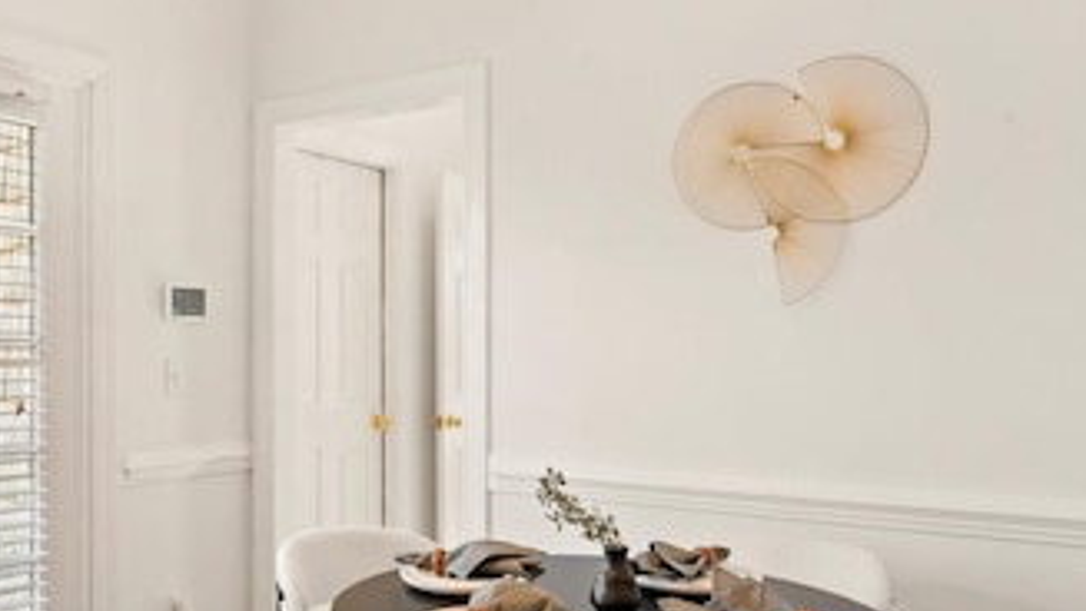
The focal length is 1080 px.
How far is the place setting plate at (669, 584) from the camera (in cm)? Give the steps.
Edge pixels: (635, 581), (712, 583)
True size ≈ 15.7 cm
Size in the image = √((712 - 635)² + (583 - 581)²) = 77 px
Depth = focal length × true size / size in the image = 1080 × 15.7 / 77 = 220.2 cm
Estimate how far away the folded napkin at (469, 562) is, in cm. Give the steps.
Edge pixels: (394, 559), (543, 553)
True size ≈ 32.1 cm
Size in the image = √((543 - 394)² + (559 - 553)²) = 149 px
Depth = focal length × true size / size in the image = 1080 × 32.1 / 149 = 232.7 cm
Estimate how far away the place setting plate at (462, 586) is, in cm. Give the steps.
Edge pixels: (396, 566), (513, 577)
True size ≈ 23.8 cm
Size in the image = √((513 - 396)² + (577 - 566)²) = 118 px
Depth = focal length × true size / size in the image = 1080 × 23.8 / 118 = 217.8 cm
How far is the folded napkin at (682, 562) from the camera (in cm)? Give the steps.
Edge pixels: (636, 554), (725, 561)
True size ≈ 19.3 cm
Size in the image = √((725 - 636)² + (561 - 554)²) = 89 px
Depth = focal length × true size / size in the image = 1080 × 19.3 / 89 = 234.2 cm
